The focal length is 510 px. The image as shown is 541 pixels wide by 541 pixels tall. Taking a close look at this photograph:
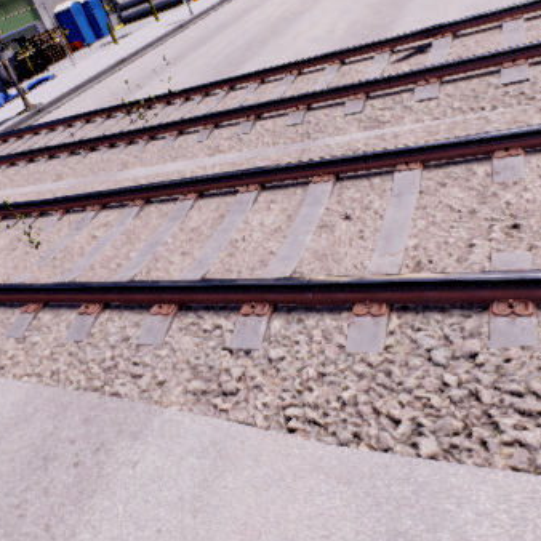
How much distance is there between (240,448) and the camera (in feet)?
11.1

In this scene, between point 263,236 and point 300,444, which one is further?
point 263,236

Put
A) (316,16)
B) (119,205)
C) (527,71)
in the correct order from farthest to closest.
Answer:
(316,16) → (119,205) → (527,71)

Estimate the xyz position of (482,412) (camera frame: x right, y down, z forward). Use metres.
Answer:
(1.16, 0.76, 2.99)

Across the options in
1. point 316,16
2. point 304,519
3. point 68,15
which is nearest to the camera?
point 304,519

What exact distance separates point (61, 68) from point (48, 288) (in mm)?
26333

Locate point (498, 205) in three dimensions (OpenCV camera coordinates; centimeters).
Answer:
(187, -56, 430)

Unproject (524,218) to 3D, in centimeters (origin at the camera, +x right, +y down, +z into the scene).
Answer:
(196, -42, 406)

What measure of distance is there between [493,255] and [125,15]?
135ft

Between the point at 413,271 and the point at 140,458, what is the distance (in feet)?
7.84

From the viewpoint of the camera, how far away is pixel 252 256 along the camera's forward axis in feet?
16.3

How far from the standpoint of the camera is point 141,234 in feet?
20.4

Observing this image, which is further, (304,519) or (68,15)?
(68,15)

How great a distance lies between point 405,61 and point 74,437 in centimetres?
733

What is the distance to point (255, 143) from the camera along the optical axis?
7655mm

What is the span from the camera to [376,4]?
1322 centimetres

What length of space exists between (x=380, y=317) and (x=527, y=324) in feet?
2.93

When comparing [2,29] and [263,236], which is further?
[2,29]

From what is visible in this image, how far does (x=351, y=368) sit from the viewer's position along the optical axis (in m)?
3.50

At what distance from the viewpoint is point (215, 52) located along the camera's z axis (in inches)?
610

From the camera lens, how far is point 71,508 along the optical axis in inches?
135

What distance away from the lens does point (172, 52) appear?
18.7m

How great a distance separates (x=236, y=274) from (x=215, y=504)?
2.13m
